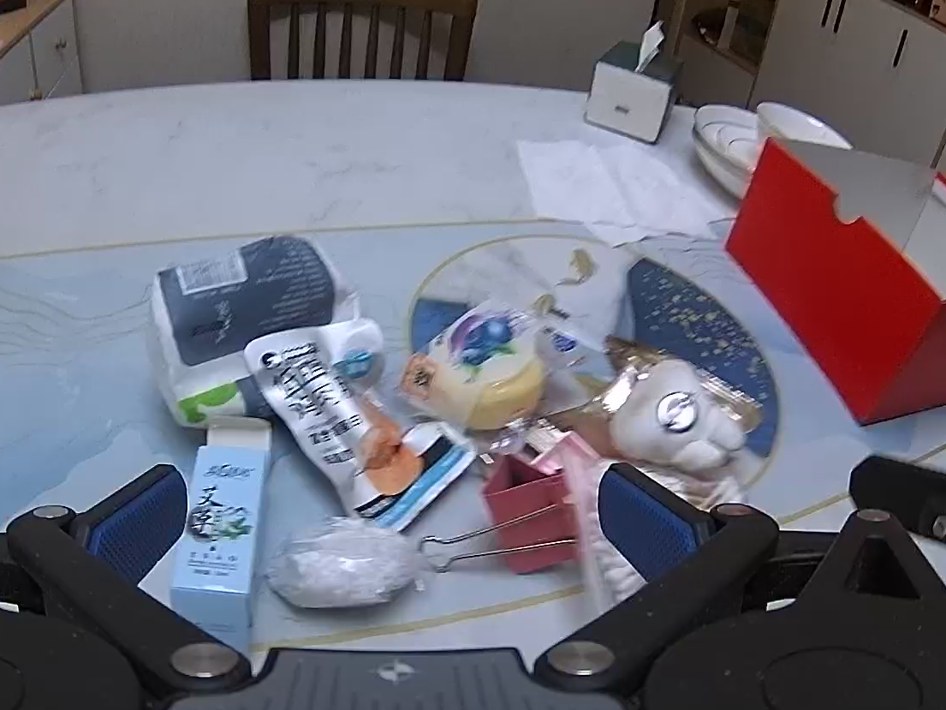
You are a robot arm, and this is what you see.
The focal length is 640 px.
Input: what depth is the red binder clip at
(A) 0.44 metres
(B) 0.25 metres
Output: B
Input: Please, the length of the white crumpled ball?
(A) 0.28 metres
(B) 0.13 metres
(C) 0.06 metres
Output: C
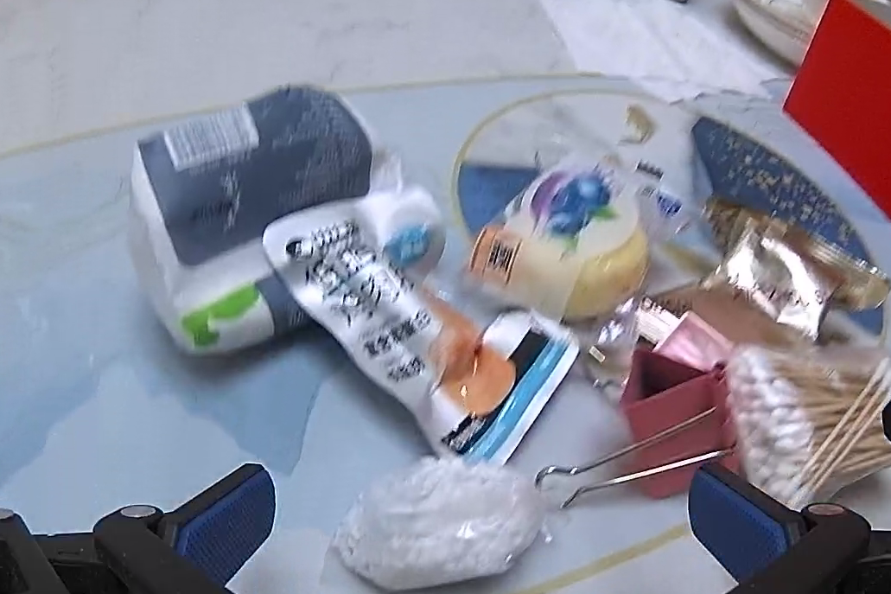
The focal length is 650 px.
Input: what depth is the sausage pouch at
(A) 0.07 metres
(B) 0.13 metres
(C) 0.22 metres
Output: C
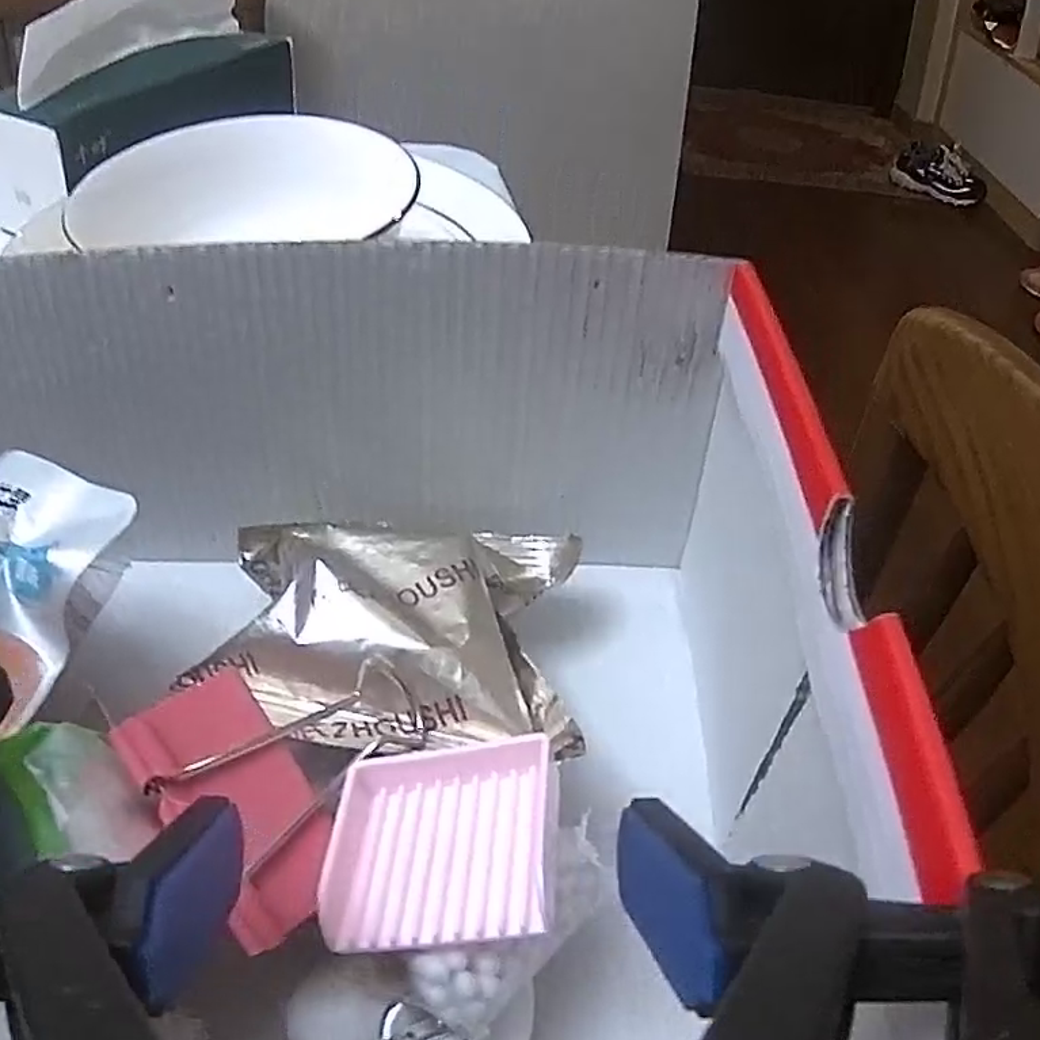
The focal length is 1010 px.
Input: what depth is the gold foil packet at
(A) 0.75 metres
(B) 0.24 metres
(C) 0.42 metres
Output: B
